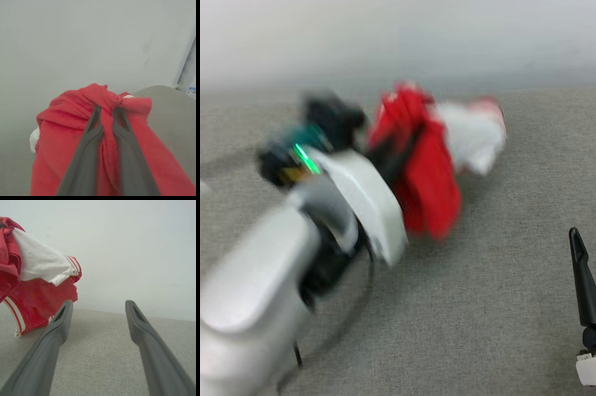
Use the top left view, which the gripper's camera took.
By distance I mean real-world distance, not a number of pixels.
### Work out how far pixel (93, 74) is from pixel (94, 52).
8.6 cm.

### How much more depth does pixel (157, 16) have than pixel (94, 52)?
8.3 cm.

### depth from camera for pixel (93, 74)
58.5 cm.

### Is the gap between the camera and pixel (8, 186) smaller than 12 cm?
No.

